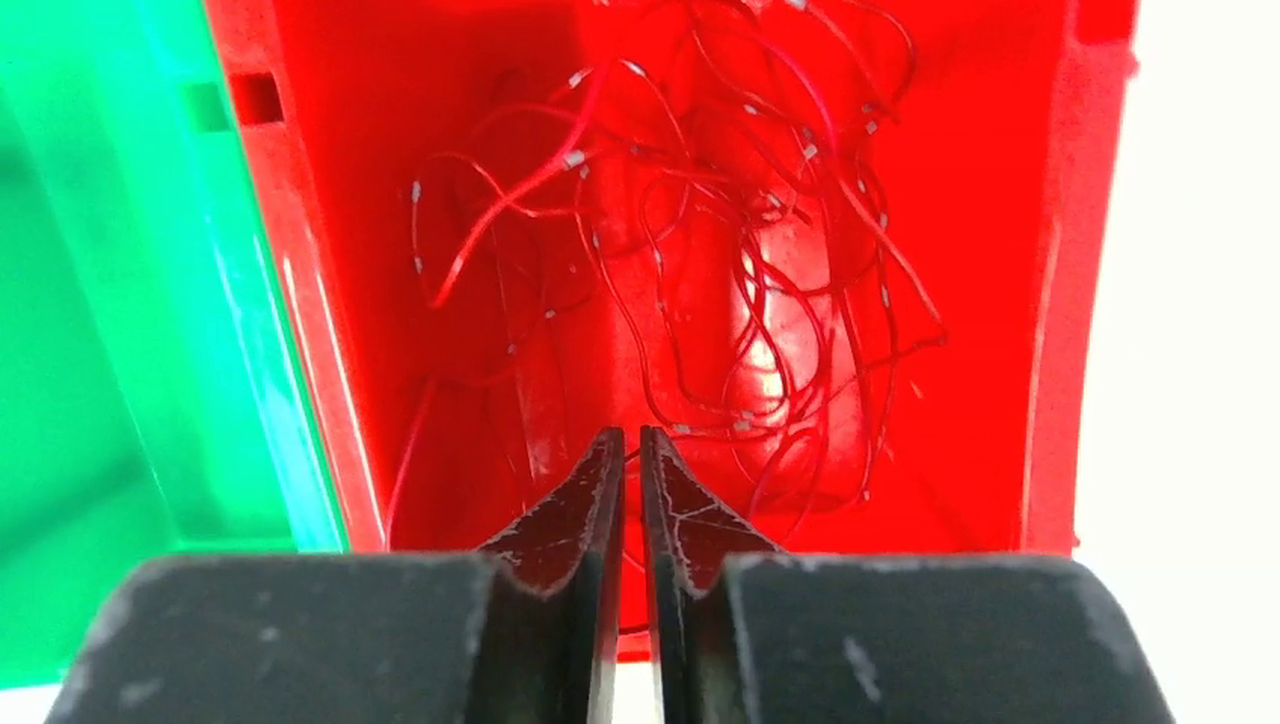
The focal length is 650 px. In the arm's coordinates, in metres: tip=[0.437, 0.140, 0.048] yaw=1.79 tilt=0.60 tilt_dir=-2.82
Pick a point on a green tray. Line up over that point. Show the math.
Green tray: pixel (162, 459)
Spot straight below the gripper: (639, 390)
Offset right in the picture ≈ -0.150 m
Offset up in the picture ≈ -0.028 m
Picture right, in the arm's axes = (cos(yaw), sin(yaw)) = (cos(1.79), sin(1.79)) = (-0.217, 0.976)
Picture up, in the arm's axes = (-sin(yaw), cos(yaw)) = (-0.976, -0.217)
Move = offset right · picture right + offset up · picture up = -0.150 · (-0.217, 0.976) + (-0.028) · (-0.976, -0.217) = (0.060, -0.140) m
Target = tip + move = (0.437, 0.140) + (0.060, -0.140) = (0.497, 0.000) m
Distance to move = √(0.060² + (-0.140)²) = 0.152 m
Lined up before the move (within 0.02 m)? 0.152 ≥ 0.02, so no
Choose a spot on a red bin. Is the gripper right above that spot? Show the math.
Red bin: pixel (921, 74)
Spot straight below the gripper: (639, 390)
Offset right in the picture ≈ 0.064 m
Offset up in the picture ≈ 0.080 m
Picture right, in the arm's axes = (cos(yaw), sin(yaw)) = (cos(1.79), sin(1.79)) = (-0.217, 0.976)
Picture up, in the arm's axes = (-sin(yaw), cos(yaw)) = (-0.976, -0.217)
Move = offset right · picture right + offset up · picture up = 0.064 · (-0.217, 0.976) + 0.080 · (-0.976, -0.217) = (-0.092, 0.045) m
Target = tip + move = (0.437, 0.140) + (-0.092, 0.045) = (0.345, 0.185) m
Distance to move = √((-0.092)² + 0.045²) = 0.102 m
Lined up (within 0.02 m)? 0.102 ≥ 0.02, so no
